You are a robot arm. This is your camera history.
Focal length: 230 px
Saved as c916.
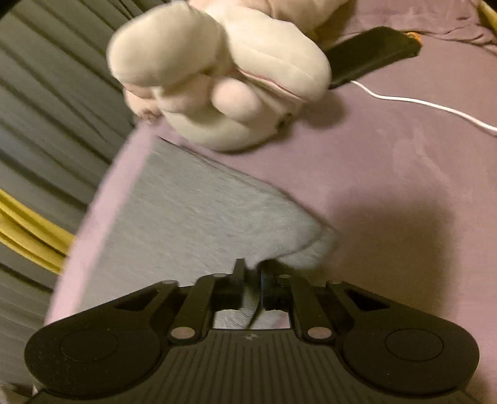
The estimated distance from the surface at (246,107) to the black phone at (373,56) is 0.237 m.
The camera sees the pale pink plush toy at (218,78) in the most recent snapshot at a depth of 0.174 m.
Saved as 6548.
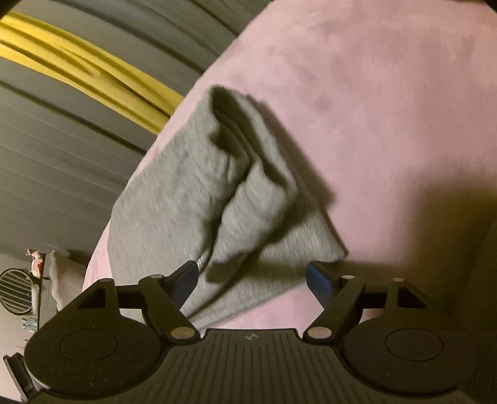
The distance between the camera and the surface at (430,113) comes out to 0.121 m.
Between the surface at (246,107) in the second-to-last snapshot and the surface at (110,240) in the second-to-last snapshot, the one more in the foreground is the surface at (246,107) in the second-to-last snapshot.
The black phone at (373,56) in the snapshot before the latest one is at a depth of 0.248 m.
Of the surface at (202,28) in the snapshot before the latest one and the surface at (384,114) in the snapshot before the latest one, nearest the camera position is the surface at (202,28) in the snapshot before the latest one.
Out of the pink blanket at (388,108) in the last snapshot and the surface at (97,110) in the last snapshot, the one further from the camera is the surface at (97,110) in the last snapshot.
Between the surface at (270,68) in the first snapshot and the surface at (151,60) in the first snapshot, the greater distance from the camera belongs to the surface at (270,68) in the first snapshot.
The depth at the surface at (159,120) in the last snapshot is 1.087 m.
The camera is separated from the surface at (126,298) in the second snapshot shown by 0.082 m.
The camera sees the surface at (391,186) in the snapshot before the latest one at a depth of 0.186 m.
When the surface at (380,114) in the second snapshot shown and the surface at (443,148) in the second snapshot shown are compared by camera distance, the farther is the surface at (380,114) in the second snapshot shown.
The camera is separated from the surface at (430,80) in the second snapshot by 0.121 m.
